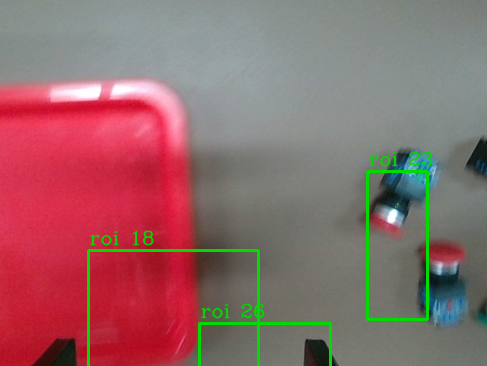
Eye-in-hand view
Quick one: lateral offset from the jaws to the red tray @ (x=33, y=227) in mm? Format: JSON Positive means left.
{"left_mm": 161}

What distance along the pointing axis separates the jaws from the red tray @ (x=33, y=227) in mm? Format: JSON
{"value_mm": 199}

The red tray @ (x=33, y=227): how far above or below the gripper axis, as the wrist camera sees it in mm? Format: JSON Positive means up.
{"up_mm": 20}

